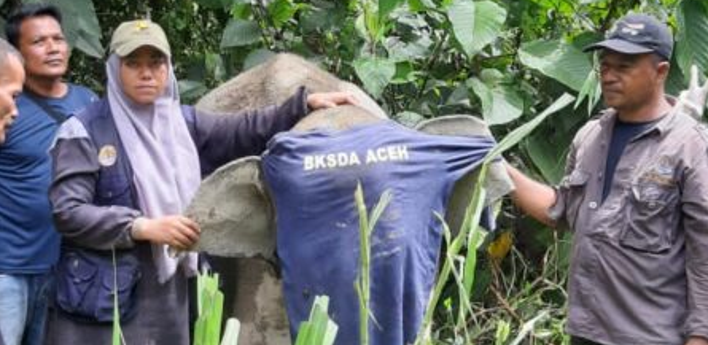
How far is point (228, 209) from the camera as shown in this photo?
106 inches

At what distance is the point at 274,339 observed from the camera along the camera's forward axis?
2916mm

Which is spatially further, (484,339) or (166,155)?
(484,339)

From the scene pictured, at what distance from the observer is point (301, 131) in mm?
2674

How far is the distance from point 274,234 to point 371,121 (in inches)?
12.7

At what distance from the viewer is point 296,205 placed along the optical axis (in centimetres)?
256

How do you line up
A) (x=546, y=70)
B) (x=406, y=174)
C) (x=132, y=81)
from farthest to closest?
(x=546, y=70) → (x=132, y=81) → (x=406, y=174)

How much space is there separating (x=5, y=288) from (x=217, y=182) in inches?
36.5

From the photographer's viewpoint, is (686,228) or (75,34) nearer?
(686,228)

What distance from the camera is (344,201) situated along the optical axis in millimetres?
2506

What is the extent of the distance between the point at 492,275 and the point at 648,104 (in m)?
1.20

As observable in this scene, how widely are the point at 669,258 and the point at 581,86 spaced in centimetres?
91

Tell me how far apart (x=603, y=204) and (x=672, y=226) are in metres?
0.16

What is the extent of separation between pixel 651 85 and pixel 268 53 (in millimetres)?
1606

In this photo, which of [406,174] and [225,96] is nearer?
[406,174]

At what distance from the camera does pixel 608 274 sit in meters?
2.92

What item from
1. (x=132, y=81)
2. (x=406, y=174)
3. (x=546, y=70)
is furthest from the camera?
(x=546, y=70)

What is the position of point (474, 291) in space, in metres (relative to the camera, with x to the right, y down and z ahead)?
(0.38, 0.38, 4.03)

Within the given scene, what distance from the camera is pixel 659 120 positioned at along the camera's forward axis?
2945mm

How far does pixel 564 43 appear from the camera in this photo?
3.81 meters

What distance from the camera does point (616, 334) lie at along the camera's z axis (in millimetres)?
2897

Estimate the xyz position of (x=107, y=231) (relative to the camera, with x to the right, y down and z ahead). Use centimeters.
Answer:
(-56, 13, 285)

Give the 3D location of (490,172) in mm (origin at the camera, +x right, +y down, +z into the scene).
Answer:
(299, -1, 2769)
